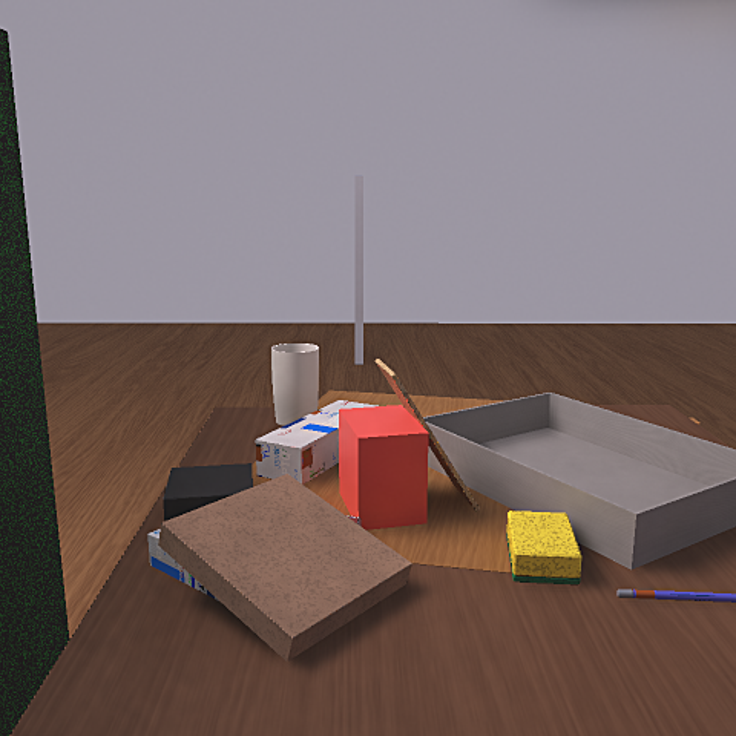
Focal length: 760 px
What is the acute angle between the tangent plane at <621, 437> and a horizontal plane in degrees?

90

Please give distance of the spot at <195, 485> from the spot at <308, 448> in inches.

5.6

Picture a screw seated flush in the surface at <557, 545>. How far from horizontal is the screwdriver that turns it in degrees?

90

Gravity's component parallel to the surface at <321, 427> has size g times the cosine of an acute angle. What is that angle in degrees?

89

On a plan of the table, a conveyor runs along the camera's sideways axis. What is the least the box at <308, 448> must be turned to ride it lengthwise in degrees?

61

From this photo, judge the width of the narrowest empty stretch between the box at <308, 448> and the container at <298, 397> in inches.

2.0

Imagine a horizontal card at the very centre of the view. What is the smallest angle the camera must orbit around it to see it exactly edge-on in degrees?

14

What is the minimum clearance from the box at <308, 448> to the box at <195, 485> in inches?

0.8

